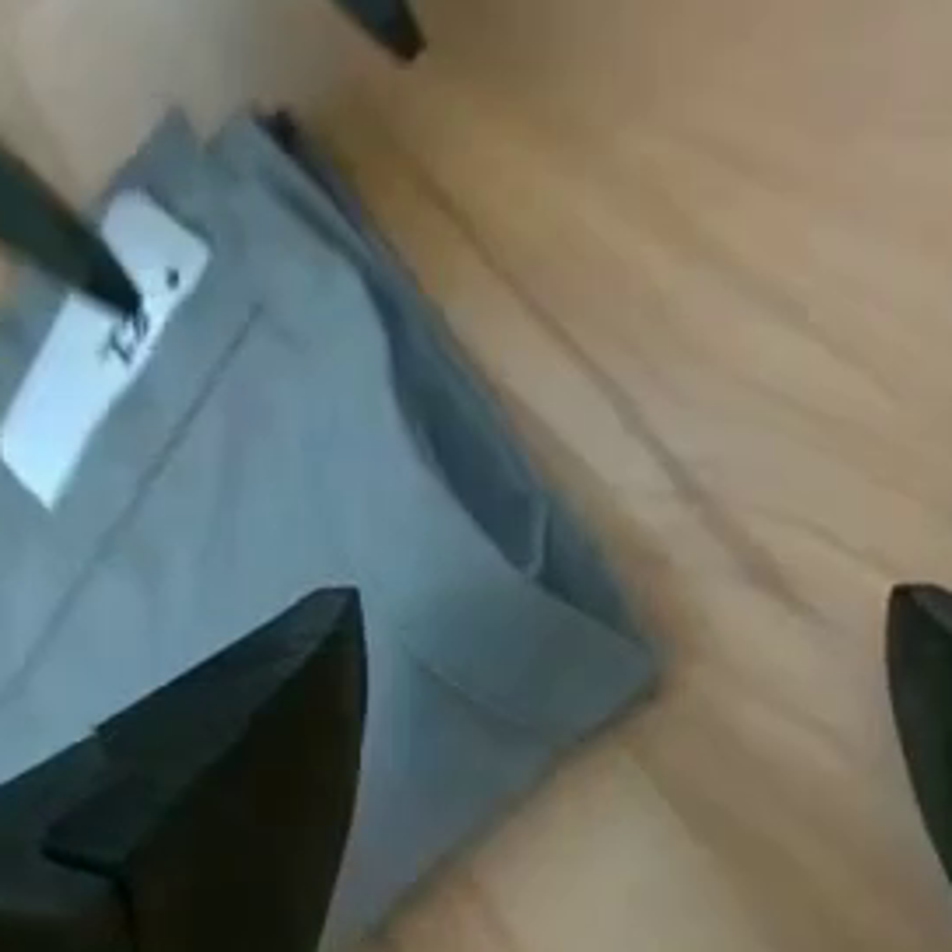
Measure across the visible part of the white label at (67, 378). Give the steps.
Physical span ≈ 5.1 cm
Opposite edges: (10, 470), (169, 218)
Apparent span = √((169 - 10)² + (470 - 218)²) = 298 px
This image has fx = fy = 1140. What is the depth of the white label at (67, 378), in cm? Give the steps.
Depth = focal length · physical span / apparent span = 1140 · 5.1 / 298 = 19.5 cm
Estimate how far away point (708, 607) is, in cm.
12.1
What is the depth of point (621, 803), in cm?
12.0
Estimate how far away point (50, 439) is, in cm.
18.6
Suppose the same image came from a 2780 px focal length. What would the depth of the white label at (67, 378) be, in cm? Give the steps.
Depth = focal length · physical span / apparent span = 2780 · 5.1 / 298 = 47.6 cm
